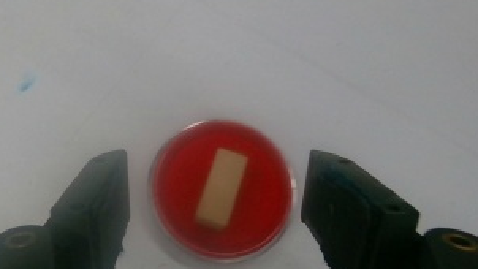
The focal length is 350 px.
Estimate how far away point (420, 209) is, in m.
0.202
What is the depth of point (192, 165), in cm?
18.7
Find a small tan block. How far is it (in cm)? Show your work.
Pixel: (220, 189)
Opposite edges: (209, 224), (233, 151)
Size in pixels = sqrt((233 - 209)**2 + (224 - 151)**2) = 77 px
Actual size ~ 3.7 cm
Distance from the camera = focal length * actual size / size in pixels = 350 * 3.7 / 77 = 16.8 cm
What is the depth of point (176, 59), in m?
0.223
